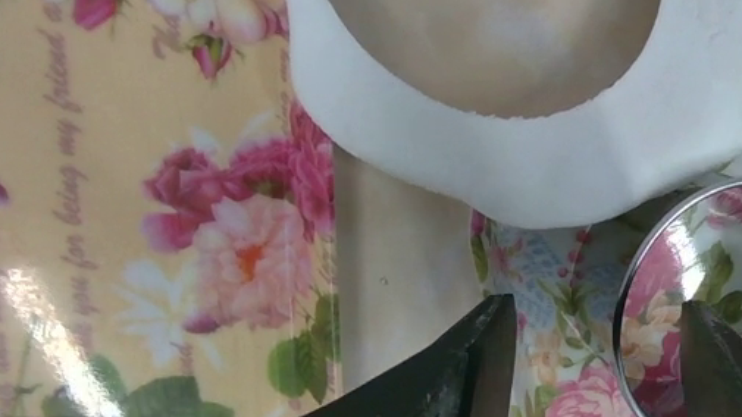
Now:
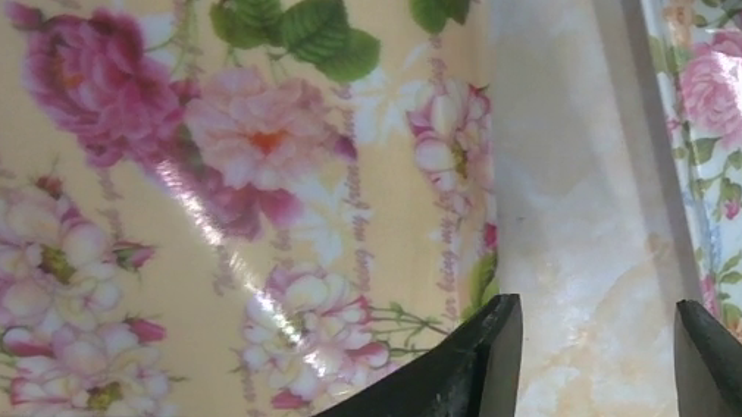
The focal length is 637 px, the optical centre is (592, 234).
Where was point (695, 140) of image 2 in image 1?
out of view
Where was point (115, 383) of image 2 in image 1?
out of view
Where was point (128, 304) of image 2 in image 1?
out of view
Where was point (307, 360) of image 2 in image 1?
out of view
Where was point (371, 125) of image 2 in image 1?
out of view
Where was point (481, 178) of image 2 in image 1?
out of view
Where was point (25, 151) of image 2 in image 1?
out of view
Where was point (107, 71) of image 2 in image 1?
out of view
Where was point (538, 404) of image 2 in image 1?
out of view
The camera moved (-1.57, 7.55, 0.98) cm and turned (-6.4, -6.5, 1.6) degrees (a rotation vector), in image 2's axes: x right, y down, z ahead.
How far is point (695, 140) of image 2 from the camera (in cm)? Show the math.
Match in image 1: out of view, so can't triangulate
Estimated depth: about 18.7 cm
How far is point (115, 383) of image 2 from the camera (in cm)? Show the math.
Match in image 1: out of view, so can't triangulate
Estimated depth: about 16.8 cm
